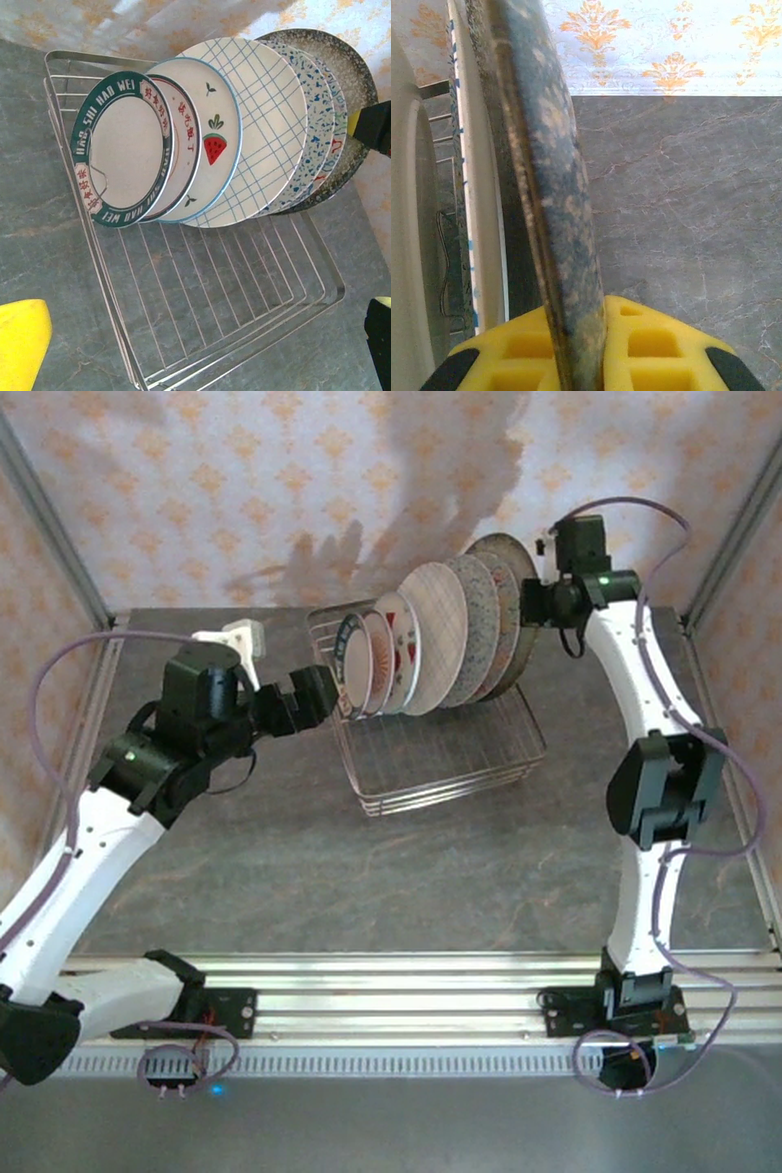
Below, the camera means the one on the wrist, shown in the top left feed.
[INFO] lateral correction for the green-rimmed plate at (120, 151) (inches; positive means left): 4.0
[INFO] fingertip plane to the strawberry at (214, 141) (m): 0.297
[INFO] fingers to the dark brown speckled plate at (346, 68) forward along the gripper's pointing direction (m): 0.377
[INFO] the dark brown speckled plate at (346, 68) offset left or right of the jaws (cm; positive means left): -18.0
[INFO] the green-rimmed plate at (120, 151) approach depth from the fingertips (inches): 11.7
